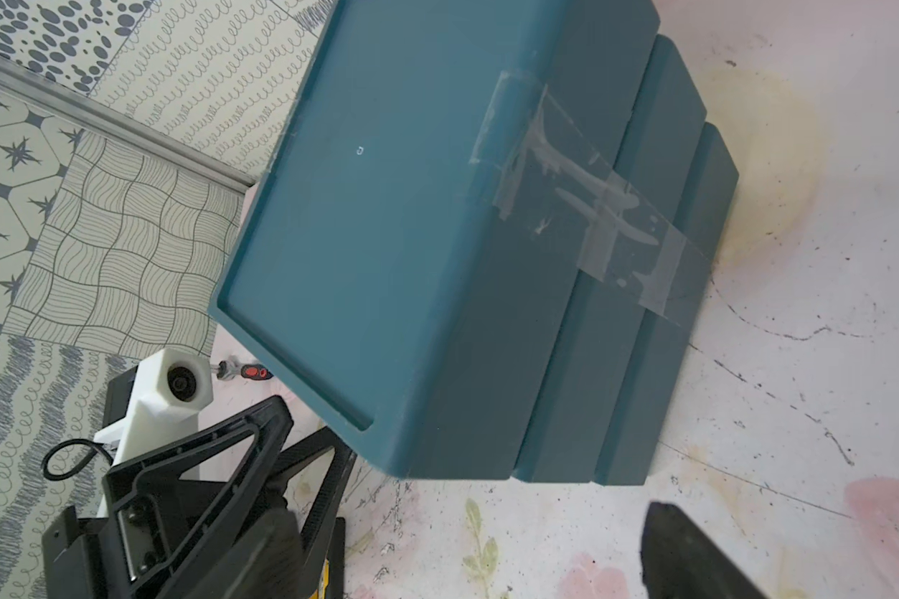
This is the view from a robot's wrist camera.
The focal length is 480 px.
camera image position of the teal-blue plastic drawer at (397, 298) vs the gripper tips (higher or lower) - higher
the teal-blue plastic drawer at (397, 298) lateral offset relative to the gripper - 2.6 centimetres to the left
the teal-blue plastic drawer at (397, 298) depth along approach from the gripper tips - 9.0 centimetres
